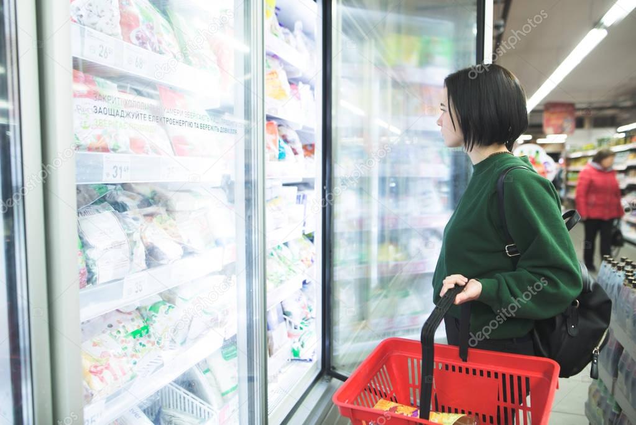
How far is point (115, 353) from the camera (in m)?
1.284
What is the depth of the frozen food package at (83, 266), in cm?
106.4
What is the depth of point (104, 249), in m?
1.182
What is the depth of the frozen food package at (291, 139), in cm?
252.3
